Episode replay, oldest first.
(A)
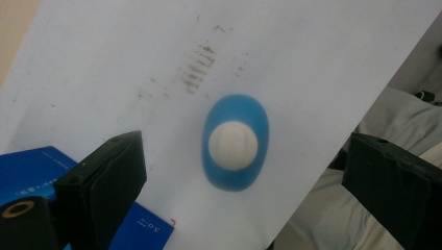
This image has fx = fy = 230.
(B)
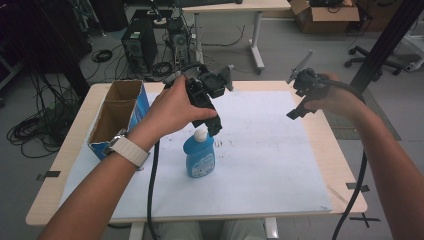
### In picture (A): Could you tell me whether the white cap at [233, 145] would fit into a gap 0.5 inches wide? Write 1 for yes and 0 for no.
0

